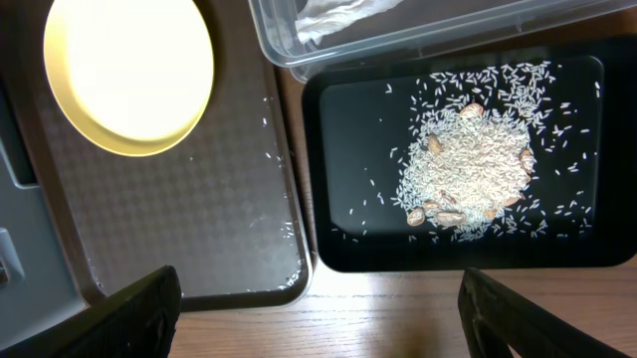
[request] Do you know how far the fingertips are from the dark brown serving tray at (191, 208) in cm?
[reply] Around 30 centimetres.
[request] Distance of the black tray at (350, 144) from the gripper fingertips in cm?
[reply] Around 24 centimetres.
